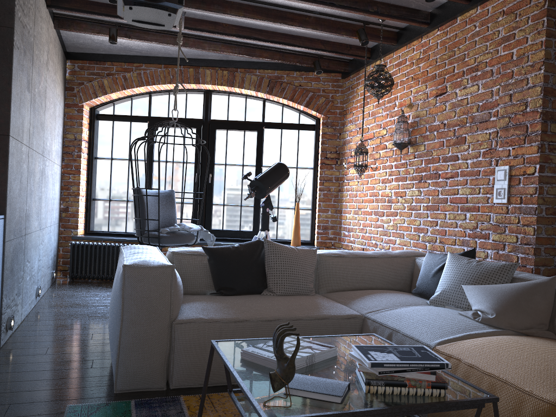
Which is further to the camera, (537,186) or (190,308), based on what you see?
(537,186)

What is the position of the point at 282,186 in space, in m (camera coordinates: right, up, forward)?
(0.42, 2.28, 43.72)

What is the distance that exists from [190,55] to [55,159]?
1.95 m

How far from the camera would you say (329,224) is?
5.87 metres

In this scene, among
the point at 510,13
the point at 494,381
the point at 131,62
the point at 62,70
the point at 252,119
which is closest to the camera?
the point at 494,381

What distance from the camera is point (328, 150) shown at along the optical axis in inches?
231

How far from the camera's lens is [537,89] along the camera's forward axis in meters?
3.11

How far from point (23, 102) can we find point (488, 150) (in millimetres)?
3341

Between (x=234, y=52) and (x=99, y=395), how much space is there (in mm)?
3881

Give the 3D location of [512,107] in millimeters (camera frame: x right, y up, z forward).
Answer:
(1607, 712, 3303)

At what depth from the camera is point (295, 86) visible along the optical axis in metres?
5.83

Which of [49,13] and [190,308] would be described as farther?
[49,13]

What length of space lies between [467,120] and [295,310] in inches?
82.7

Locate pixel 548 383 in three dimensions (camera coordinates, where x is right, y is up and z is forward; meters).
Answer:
(0.98, -0.62, 1.74)

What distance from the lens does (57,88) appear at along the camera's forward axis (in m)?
5.07

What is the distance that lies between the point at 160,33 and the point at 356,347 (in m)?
4.30

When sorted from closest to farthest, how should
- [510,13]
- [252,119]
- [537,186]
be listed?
[537,186] → [510,13] → [252,119]

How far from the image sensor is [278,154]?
43724 mm

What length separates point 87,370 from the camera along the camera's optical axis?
8.93 feet

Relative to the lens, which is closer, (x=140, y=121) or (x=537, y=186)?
(x=537, y=186)

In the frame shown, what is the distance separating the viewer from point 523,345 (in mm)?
2100

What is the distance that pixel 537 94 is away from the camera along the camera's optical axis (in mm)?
3105

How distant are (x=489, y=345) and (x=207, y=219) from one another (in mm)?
4403
